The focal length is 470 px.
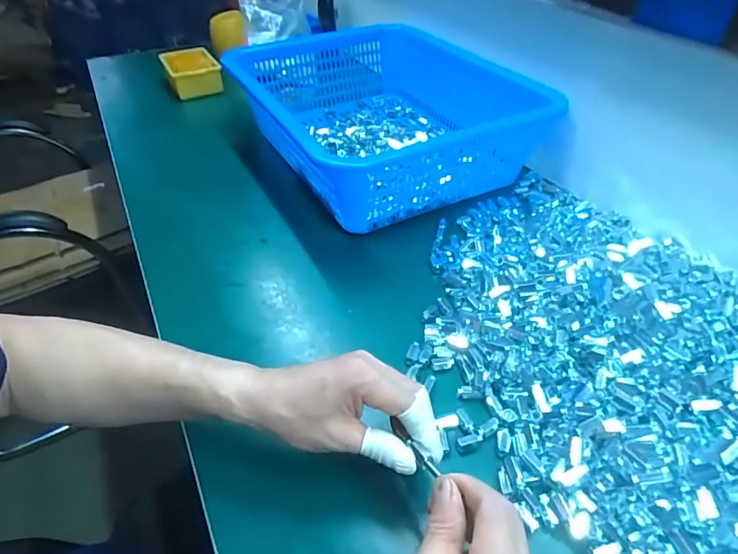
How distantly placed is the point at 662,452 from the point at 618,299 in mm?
148

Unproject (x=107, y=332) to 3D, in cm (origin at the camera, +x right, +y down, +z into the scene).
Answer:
(-21.1, 4.5, 37.7)

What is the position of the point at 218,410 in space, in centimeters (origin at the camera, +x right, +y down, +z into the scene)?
(-11.0, 9.7, 34.1)

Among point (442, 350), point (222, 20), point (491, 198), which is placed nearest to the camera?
point (442, 350)

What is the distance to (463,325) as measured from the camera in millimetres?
472

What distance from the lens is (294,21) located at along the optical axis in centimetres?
104.4

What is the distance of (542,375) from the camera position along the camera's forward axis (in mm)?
415

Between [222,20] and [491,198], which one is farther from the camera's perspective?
[222,20]

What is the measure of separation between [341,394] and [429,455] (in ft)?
0.247

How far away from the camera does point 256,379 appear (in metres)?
0.342

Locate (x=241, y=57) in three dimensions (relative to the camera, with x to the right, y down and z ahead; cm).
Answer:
(-21.7, -37.5, 79.5)

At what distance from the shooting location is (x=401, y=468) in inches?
12.67

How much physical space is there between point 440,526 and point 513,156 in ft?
1.719

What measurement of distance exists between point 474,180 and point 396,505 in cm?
45.4

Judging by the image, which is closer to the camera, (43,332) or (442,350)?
(43,332)

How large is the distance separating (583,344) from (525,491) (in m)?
0.142

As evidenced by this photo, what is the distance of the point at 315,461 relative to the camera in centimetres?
41.0

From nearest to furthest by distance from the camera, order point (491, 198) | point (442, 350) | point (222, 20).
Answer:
point (442, 350), point (491, 198), point (222, 20)

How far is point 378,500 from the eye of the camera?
372mm

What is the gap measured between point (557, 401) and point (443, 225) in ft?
0.949

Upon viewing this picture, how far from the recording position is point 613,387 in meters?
0.387

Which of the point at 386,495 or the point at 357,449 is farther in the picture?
the point at 386,495

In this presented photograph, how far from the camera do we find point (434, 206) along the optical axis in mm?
642
